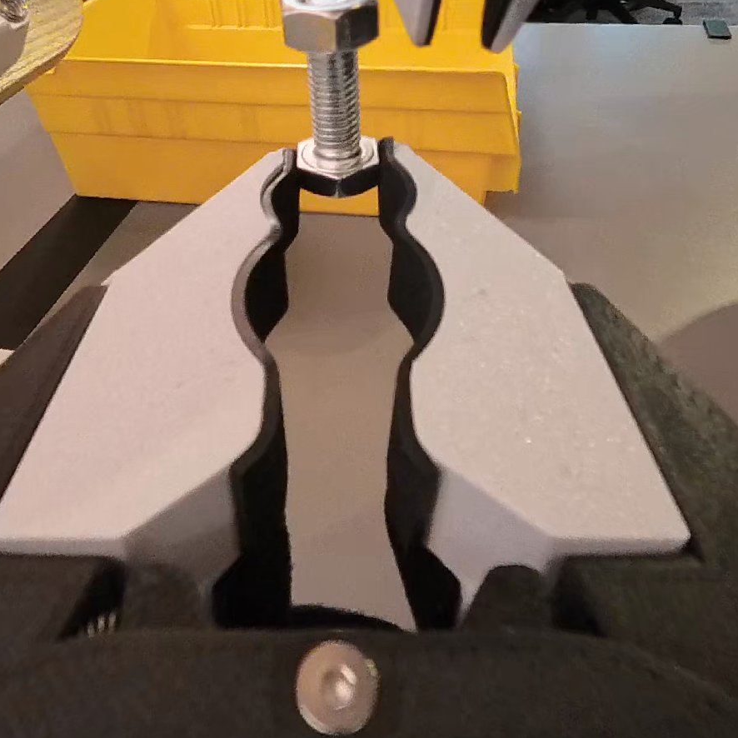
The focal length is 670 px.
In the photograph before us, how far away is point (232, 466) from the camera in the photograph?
0.073 metres

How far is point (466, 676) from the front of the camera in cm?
5.6

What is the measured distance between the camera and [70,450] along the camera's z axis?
7.3 centimetres

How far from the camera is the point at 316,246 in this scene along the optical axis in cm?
38.3

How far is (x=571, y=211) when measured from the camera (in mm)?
402

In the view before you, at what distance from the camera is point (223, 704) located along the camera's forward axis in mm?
54
